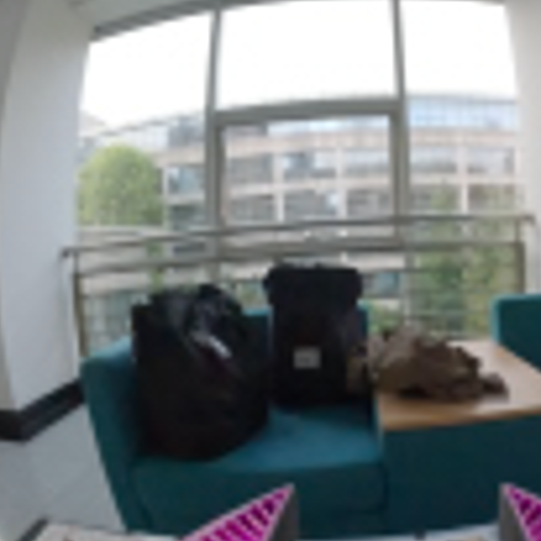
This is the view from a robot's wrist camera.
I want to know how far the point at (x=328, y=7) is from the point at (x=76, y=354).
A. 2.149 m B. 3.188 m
B.

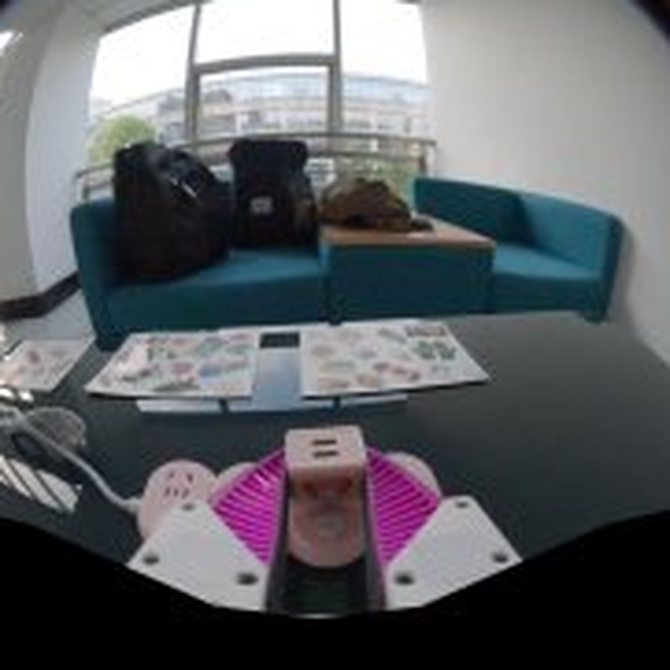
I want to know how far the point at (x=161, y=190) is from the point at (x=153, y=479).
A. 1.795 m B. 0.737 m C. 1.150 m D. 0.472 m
B.

